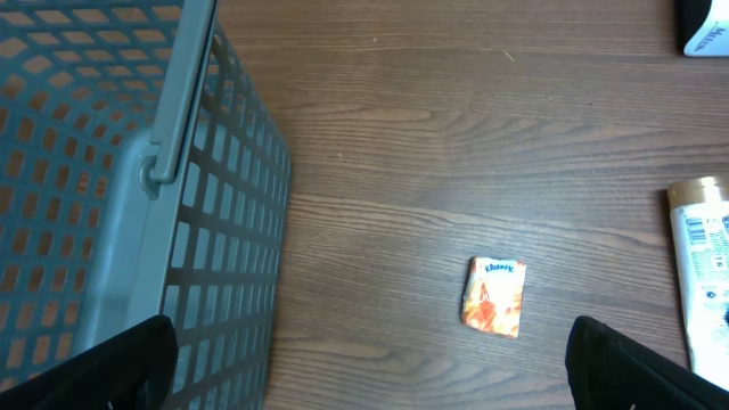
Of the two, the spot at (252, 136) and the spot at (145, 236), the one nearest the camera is the spot at (145, 236).
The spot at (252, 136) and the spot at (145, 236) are seventeen centimetres apart.
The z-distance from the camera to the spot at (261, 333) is thirty-eight centimetres.
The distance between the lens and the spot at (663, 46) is forty-three centimetres.
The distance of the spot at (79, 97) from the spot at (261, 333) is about thirty-three centimetres.
